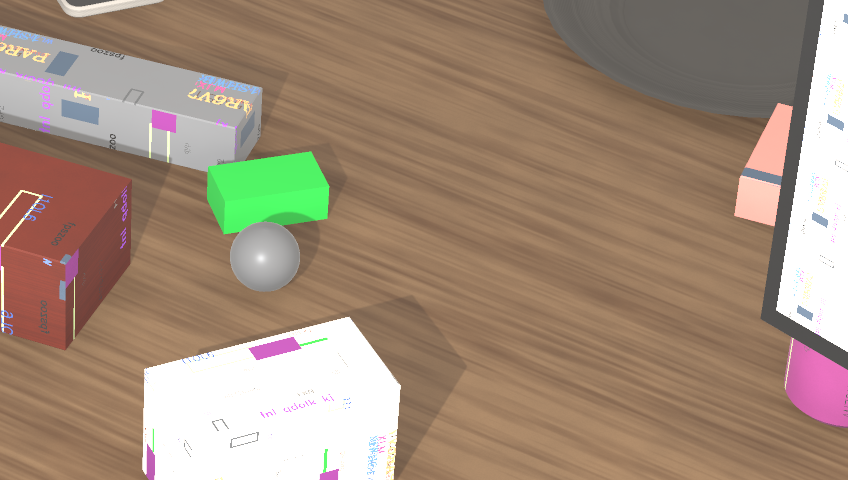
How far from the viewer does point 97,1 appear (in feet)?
7.351

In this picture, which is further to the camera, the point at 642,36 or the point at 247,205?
the point at 642,36

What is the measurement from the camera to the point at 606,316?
6.659ft

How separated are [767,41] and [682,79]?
80 mm

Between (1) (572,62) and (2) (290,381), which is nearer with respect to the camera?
(2) (290,381)

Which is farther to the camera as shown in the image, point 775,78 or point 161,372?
point 775,78

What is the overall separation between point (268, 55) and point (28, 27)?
0.152 metres

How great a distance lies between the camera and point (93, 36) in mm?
2224

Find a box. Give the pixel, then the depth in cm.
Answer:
(274, 410), 183.4 cm

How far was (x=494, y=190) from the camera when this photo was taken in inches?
83.47

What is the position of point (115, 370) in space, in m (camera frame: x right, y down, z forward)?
(-0.170, 0.072, 1.963)

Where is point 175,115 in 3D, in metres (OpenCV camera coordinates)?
(-0.146, -0.073, 2.099)

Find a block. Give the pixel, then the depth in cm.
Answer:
(267, 191), 206.5 cm

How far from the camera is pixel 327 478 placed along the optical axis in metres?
1.873

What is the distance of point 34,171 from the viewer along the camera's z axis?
200.2 cm

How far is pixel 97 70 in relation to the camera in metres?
2.129

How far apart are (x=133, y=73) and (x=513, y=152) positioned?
9.20 inches

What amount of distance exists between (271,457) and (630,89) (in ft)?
1.545

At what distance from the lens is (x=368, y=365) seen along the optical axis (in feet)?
6.129
